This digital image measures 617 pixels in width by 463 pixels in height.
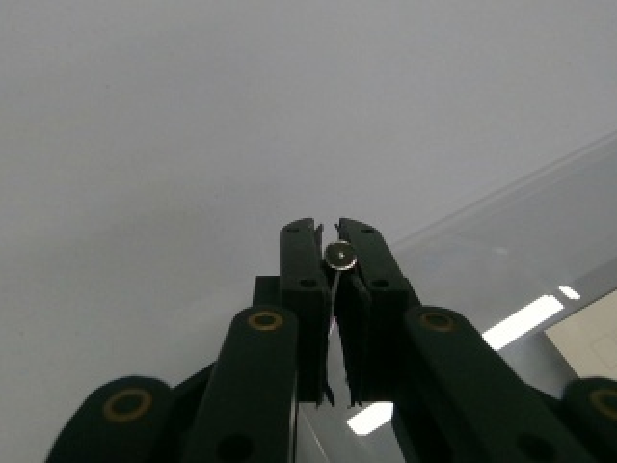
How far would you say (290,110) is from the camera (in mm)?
165

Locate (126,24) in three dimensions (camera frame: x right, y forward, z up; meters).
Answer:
(-0.074, 0.166, 0.085)

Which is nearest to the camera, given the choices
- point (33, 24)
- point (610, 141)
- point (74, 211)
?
point (74, 211)

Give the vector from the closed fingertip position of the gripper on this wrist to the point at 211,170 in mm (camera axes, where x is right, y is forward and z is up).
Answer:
(-38, 37, 30)

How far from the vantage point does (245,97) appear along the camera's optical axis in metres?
0.16

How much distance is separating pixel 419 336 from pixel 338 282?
0.087 ft

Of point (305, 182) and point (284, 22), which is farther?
point (284, 22)

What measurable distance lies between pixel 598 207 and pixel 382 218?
0.09 metres

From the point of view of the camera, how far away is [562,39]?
0.664 feet

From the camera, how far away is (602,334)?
0.16 metres

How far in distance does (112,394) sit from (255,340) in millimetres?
22

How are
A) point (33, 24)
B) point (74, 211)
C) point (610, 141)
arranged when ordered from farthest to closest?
point (610, 141), point (33, 24), point (74, 211)

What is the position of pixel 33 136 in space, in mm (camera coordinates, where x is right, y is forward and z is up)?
(-99, 144, 34)

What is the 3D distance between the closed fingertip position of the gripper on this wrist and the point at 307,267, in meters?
0.03

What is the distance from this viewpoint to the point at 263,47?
17.3 centimetres

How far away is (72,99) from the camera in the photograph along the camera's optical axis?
0.15m

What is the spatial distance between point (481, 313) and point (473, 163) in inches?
2.37

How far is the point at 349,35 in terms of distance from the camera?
18.3 centimetres

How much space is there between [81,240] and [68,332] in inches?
1.19

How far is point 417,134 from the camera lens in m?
0.17

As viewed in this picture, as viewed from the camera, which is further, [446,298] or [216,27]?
[216,27]

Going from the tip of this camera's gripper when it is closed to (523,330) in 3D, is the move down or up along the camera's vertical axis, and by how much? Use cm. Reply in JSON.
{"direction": "down", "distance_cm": 2.7}

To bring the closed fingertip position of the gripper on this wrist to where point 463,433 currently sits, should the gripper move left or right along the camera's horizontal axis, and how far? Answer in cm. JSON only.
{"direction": "right", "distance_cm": 1.6}

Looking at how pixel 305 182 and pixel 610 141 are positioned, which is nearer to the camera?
pixel 305 182

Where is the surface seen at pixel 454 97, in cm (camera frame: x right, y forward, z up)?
(6.1, 18.1, 5.7)

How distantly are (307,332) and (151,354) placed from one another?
0.230ft

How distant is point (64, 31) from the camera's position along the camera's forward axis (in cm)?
16.0
